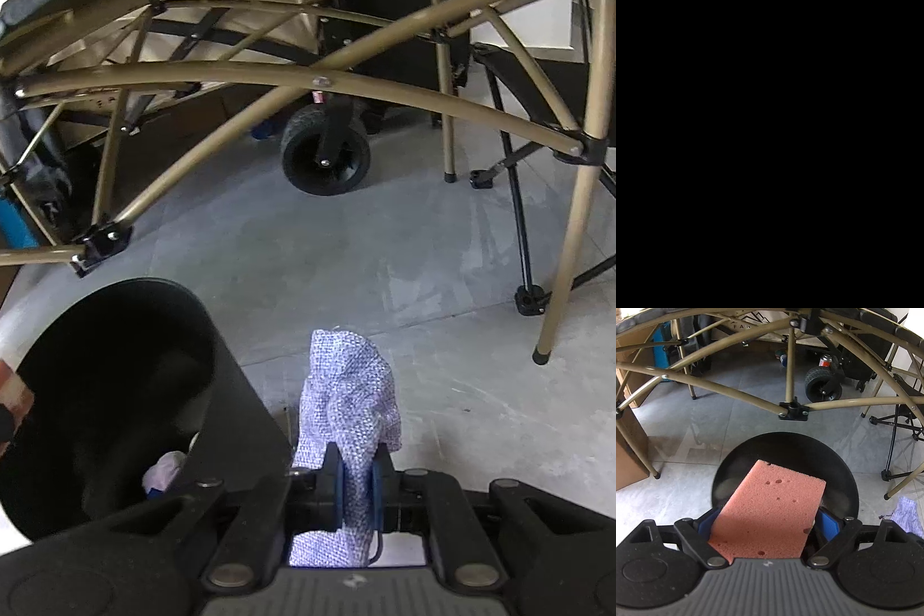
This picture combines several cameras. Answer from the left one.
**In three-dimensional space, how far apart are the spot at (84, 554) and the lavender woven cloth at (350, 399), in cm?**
About 10.8 cm.

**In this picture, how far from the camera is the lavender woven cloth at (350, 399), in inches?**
About 5.8 in.

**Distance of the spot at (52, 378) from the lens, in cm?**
About 32.3 cm.

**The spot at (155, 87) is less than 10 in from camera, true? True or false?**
False.

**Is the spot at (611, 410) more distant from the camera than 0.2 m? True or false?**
True.

